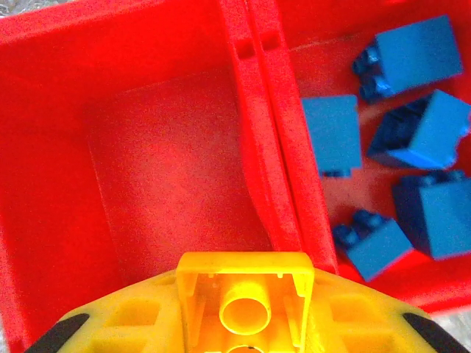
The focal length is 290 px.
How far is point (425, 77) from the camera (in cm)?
15.0
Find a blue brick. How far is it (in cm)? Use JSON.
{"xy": [413, 55], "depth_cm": 15.0}
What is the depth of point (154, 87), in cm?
18.1
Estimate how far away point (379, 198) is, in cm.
18.1
